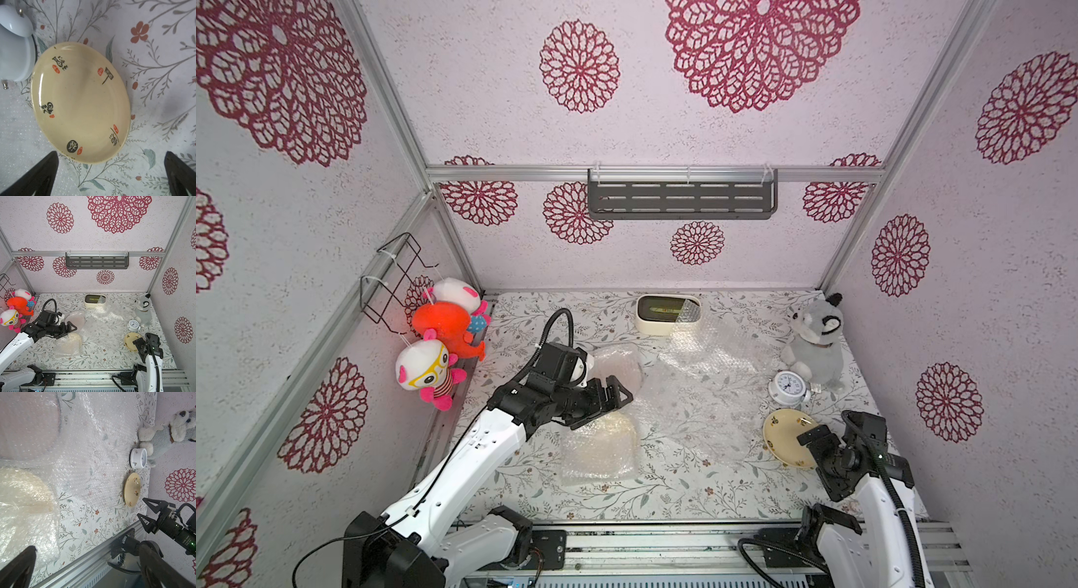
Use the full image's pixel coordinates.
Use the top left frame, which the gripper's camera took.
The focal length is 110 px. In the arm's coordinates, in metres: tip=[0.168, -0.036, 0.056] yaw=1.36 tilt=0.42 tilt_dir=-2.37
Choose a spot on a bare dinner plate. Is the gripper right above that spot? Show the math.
Bare dinner plate: pixel (79, 101)
Going straight down, the gripper lands at: (122, 136)
Gap right in the image ≈ -0.069 m
Gap up in the image ≈ 0.027 m
Image right, in the arm's axes = (cos(yaw), sin(yaw)) = (cos(1.36), sin(1.36)) = (0.209, 0.978)
Image up, in the arm's axes = (-sin(yaw), cos(yaw)) = (-0.978, 0.209)
Move = gap right × image right + gap up × image up = -0.069 × (0.209, 0.978) + 0.027 × (-0.978, 0.209) = (-0.041, -0.062) m
New position = tip + move = (0.168, -0.036) + (-0.041, -0.062) = (0.127, -0.098) m
Length of the move = √((-0.041)² + (-0.062)²) = 0.074 m
Lined up (within 0.02 m)? 0.074 ≥ 0.02, so no
